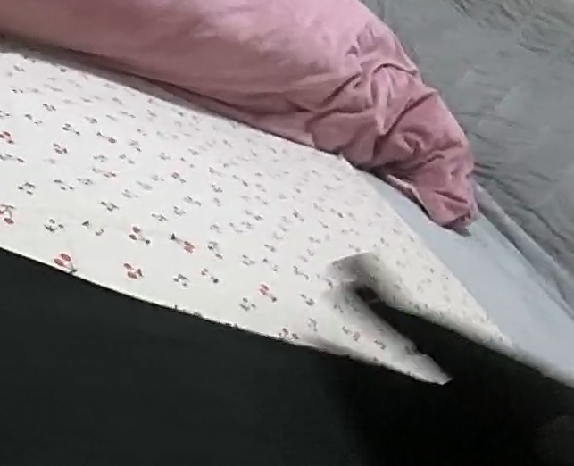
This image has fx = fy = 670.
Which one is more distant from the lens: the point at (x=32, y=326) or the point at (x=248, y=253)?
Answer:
point at (x=248, y=253)
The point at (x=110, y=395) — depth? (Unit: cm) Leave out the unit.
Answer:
25.0
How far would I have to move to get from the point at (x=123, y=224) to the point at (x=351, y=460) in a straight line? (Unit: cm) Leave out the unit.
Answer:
19.5
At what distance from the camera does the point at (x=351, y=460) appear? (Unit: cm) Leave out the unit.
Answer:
32.1
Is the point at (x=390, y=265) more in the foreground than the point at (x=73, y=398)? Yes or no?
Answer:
No.
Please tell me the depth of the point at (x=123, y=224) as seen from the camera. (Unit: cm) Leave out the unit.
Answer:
39.9
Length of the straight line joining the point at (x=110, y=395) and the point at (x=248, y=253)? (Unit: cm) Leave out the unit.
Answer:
23.8
